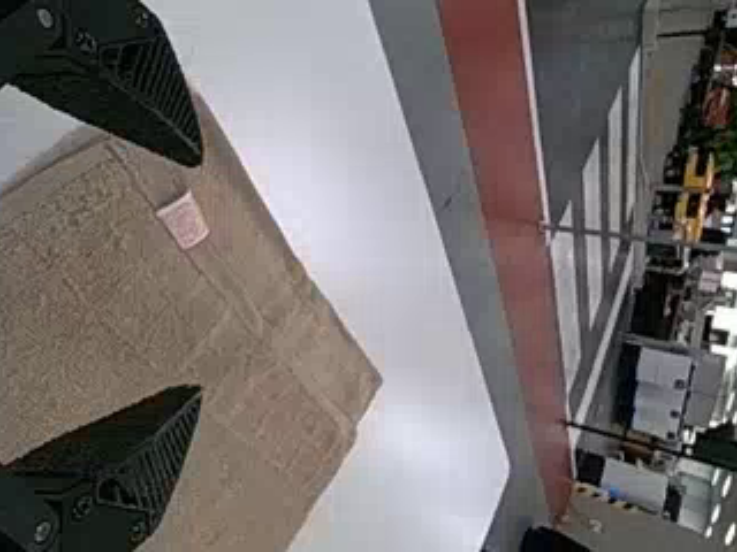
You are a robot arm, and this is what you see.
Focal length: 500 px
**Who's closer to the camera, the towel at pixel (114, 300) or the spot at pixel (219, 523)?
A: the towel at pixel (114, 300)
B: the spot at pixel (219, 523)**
A: the towel at pixel (114, 300)

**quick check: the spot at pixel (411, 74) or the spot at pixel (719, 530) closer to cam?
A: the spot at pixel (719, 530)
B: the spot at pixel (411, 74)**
B: the spot at pixel (411, 74)

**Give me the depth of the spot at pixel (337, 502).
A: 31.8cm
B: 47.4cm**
B: 47.4cm

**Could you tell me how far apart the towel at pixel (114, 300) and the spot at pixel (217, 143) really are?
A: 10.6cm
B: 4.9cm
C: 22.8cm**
A: 10.6cm

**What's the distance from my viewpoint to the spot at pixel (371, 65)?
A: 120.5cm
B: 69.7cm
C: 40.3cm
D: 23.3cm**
C: 40.3cm

